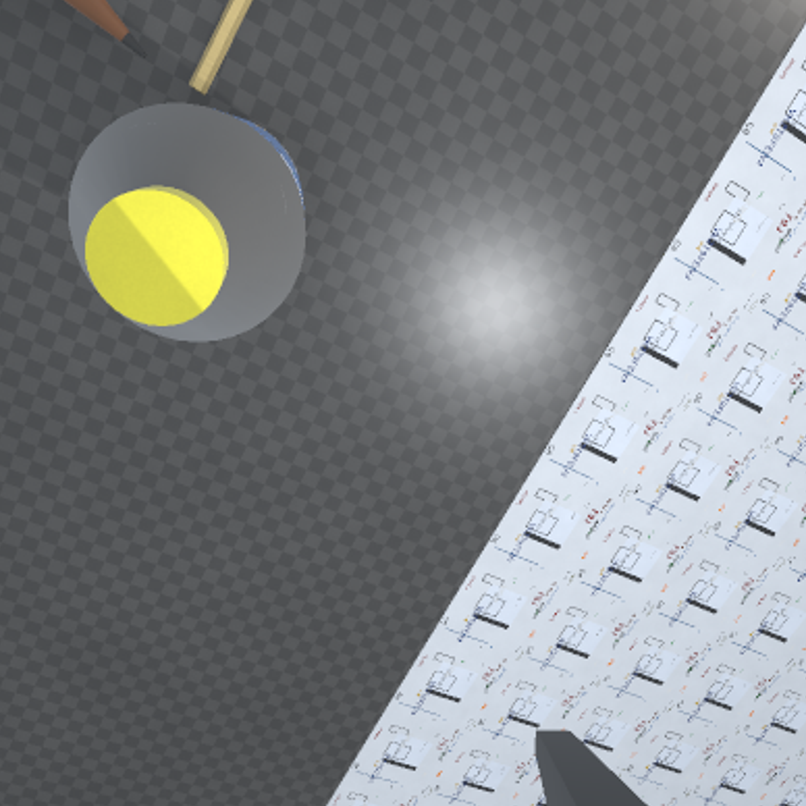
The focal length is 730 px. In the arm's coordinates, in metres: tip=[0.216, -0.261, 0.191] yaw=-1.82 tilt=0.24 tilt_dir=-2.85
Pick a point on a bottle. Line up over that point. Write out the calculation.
Bottle: pixel (173, 235)
Spot straight below the gripper: (271, 318)
Gap right in the image ≈ -0.011 m
Gap up in the image ≈ 0.064 m
Image right, in the arm's axes = (cos(yaw), sin(yaw)) = (cos(-1.82), sin(-1.82)) = (-0.247, -0.969)
Image up, in the arm's axes = (-sin(yaw), cos(yaw)) = (0.969, -0.247)
Move = gap right × image right + gap up × image up = -0.011 × (-0.247, -0.969) + 0.064 × (0.969, -0.247) = (0.065, -0.005) m
Target = tip + move = (0.216, -0.261) + (0.065, -0.005) = (0.281, -0.266) m
Distance to move = √(0.065² + (-0.005)²) = 0.065 m
Lined up before the move (within 0.02 m)? 0.065 ≥ 0.02, so no
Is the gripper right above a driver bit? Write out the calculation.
Driver bit: pixel (231, 17)
Spot straight below the gripper: (271, 318)
Gap right in the image ≈ -0.007 m
Gap up in the image ≈ 0.130 m
Image right, in the arm's axes = (cos(yaw), sin(yaw)) = (cos(-1.82), sin(-1.82)) = (-0.247, -0.969)
Image up, in the arm's axes = (-sin(yaw), cos(yaw)) = (0.969, -0.247)
Move = gap right × image right + gap up × image up = -0.007 × (-0.247, -0.969) + 0.130 × (0.969, -0.247) = (0.128, -0.025) m
Target = tip + move = (0.216, -0.261) + (0.128, -0.025) = (0.344, -0.286) m
Distance to move = √(0.128² + (-0.025)²) = 0.130 m
Lined up (within 0.02 m)? 0.130 ≥ 0.02, so no
